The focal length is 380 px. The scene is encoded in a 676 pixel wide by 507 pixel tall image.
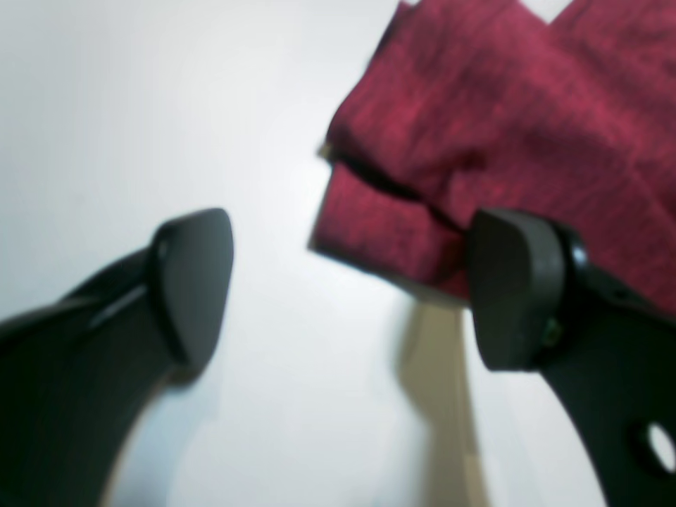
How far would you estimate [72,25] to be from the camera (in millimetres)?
135

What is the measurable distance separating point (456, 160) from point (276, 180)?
0.194 feet

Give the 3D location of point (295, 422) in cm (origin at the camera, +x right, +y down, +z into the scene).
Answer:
(-1.2, 4.9, 11.1)

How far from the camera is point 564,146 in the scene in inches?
5.02

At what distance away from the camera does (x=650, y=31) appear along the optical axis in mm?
155

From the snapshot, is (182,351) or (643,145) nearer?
(182,351)

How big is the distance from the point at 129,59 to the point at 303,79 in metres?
0.06

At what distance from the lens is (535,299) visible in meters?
0.07

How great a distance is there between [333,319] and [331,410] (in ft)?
0.09

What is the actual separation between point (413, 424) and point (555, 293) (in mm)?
66

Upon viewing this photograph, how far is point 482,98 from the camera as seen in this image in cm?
12.9

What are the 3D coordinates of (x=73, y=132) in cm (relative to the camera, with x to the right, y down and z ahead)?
(-8.4, -3.8, 12.5)

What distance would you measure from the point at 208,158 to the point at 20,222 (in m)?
0.06

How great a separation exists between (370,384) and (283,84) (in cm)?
10.8

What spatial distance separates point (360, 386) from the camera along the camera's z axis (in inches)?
4.58

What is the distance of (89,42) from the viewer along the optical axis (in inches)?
5.27

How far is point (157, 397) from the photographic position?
109 mm

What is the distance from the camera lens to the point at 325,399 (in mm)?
114

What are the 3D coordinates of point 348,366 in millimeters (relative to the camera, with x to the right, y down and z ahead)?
(3, 35, 117)

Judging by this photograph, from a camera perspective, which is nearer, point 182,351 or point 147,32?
point 182,351

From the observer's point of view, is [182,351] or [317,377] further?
[317,377]
